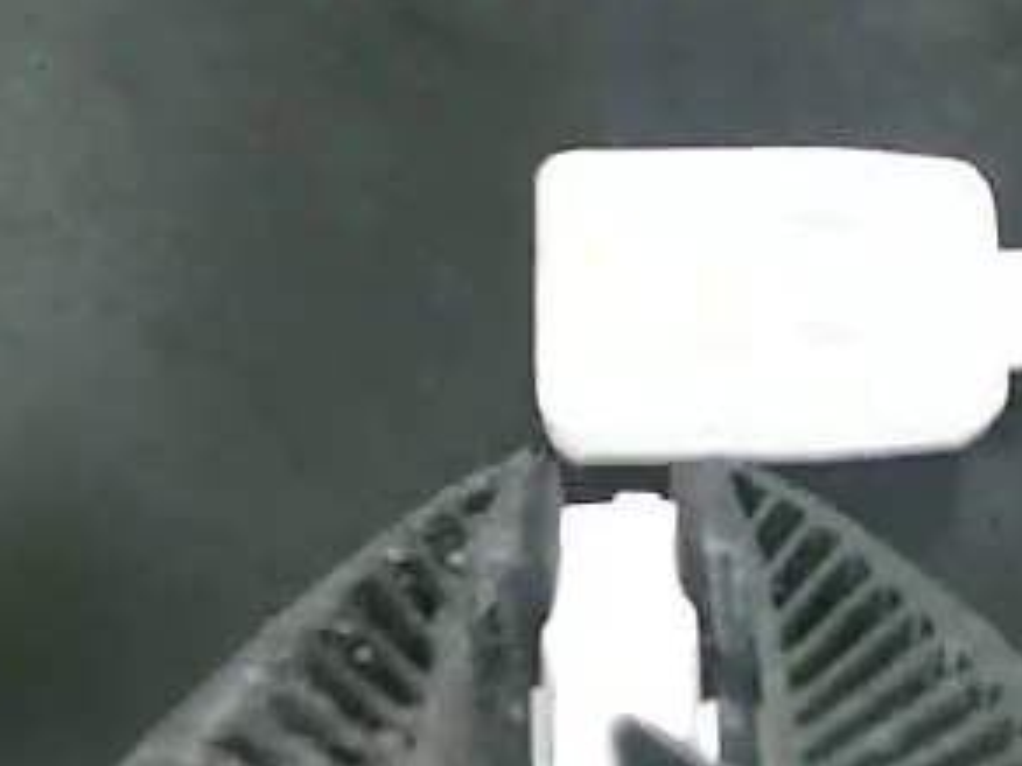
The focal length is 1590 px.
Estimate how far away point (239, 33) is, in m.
0.187
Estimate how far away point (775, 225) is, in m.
0.166
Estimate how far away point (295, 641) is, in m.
0.105
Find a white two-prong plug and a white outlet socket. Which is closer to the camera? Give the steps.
White two-prong plug: at (614, 666), depth ≈ 11.8 cm
White outlet socket: at (764, 306), depth ≈ 16.5 cm
Depths: 11.8 < 16.5
Answer: white two-prong plug
